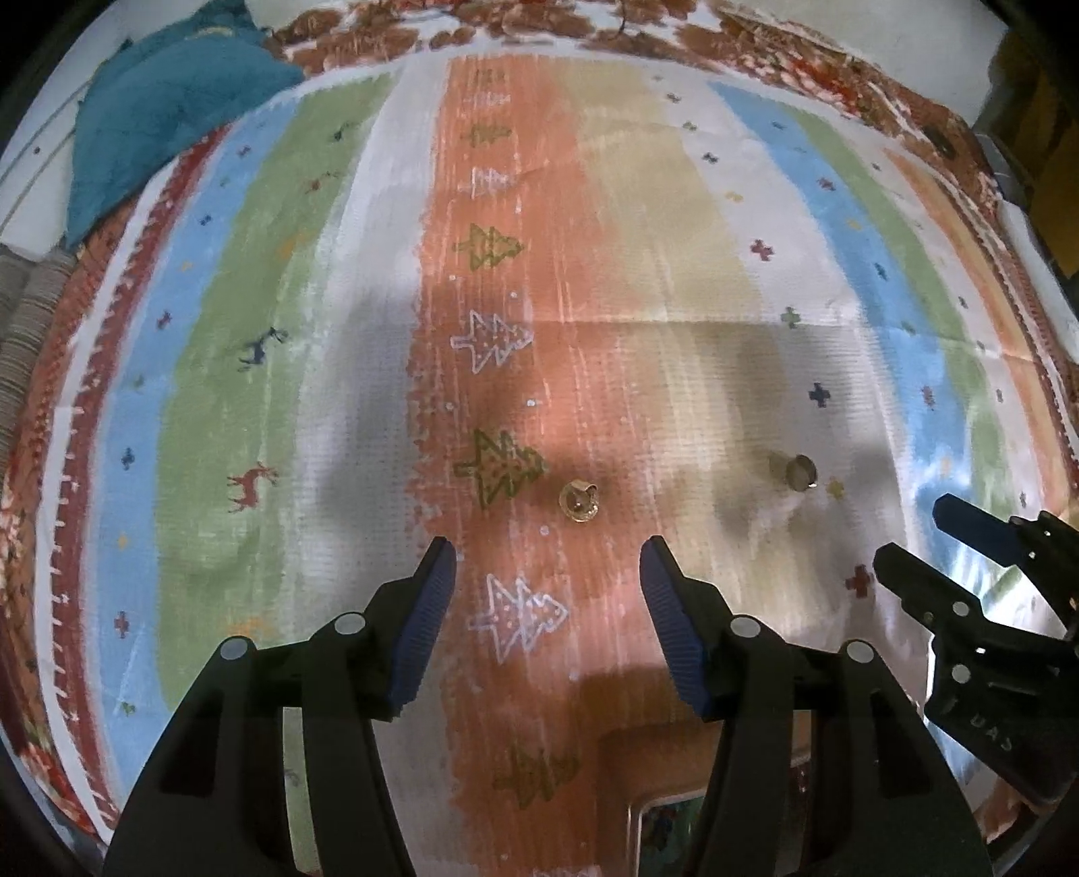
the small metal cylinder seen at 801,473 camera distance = 19.7 centimeters.
